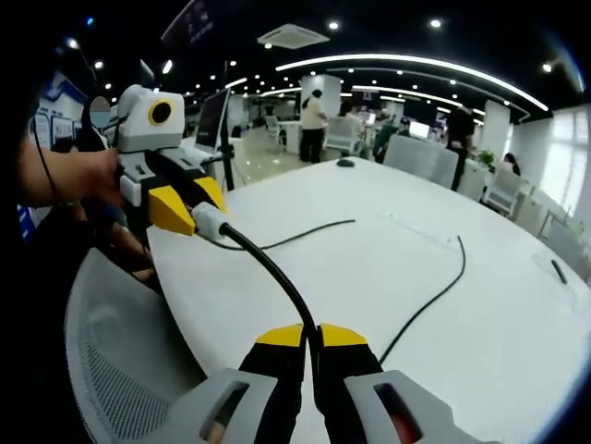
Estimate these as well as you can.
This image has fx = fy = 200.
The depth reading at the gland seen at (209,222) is 0.114 m.
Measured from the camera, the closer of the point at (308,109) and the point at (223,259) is the point at (223,259).
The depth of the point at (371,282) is 0.348 m.
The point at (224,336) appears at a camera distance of 0.249 m.
